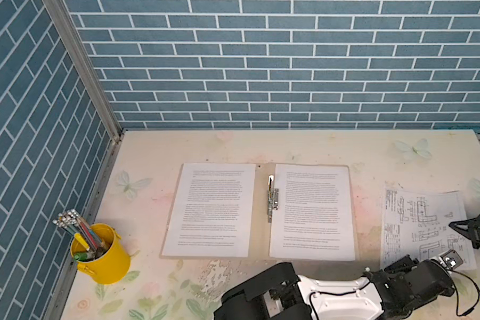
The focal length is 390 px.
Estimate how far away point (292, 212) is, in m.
1.044
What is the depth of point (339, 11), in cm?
97.4
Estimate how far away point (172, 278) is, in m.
0.928
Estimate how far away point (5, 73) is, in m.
0.791
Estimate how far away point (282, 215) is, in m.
1.038
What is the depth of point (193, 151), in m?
1.190
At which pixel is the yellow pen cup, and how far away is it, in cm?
(99, 252), 82.8 cm
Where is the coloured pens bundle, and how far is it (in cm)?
(87, 244), 85.7 cm
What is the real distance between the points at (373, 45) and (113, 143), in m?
0.864
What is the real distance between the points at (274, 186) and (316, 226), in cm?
16.0
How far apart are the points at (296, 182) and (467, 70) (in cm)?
58.0
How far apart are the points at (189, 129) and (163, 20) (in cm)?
37.7
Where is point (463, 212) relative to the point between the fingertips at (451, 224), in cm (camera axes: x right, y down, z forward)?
4.1, -2.6, 2.3
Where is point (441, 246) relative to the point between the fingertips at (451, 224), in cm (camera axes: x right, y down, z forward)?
-4.3, 4.4, -4.5
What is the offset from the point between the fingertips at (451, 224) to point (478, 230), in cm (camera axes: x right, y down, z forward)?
1.6, -0.3, -10.5
